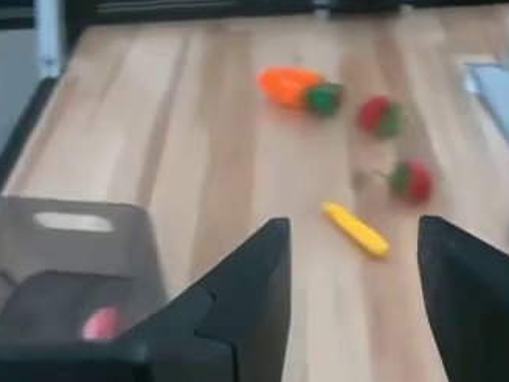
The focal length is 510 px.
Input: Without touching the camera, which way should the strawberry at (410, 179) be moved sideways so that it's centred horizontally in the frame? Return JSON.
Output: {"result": "left"}
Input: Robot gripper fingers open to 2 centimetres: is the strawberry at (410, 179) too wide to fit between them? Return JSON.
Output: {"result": true}
